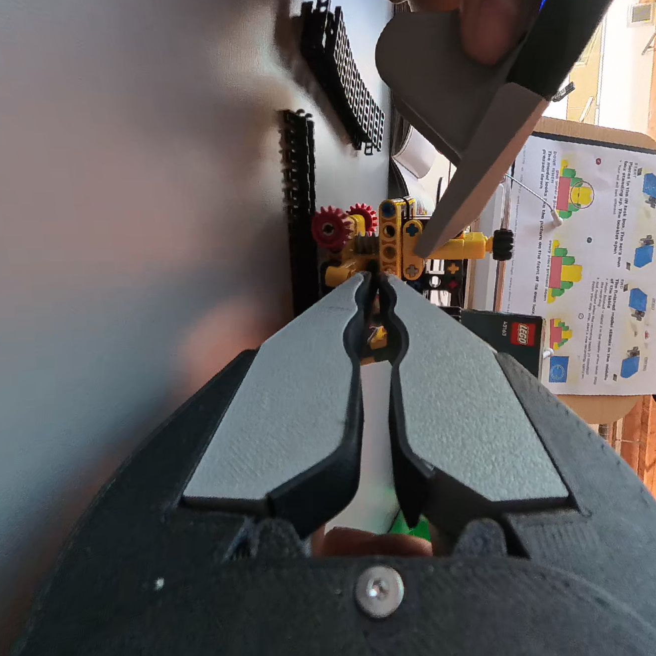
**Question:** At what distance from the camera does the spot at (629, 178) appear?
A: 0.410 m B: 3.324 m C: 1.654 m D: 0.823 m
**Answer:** A

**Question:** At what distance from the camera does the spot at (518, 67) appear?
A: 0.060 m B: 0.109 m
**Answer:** B

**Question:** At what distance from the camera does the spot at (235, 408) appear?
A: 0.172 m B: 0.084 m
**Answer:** B

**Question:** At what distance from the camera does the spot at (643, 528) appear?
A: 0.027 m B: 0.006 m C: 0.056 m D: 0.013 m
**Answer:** C

